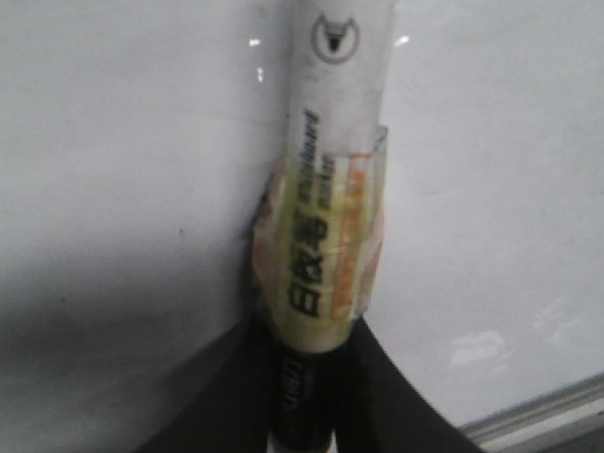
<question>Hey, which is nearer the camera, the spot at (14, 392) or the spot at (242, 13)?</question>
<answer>the spot at (242, 13)</answer>
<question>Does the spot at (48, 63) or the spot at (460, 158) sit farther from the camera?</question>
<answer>the spot at (460, 158)</answer>
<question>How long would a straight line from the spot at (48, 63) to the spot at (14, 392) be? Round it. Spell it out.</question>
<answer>eight centimetres</answer>
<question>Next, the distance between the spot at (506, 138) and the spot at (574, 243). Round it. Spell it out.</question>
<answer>four centimetres</answer>
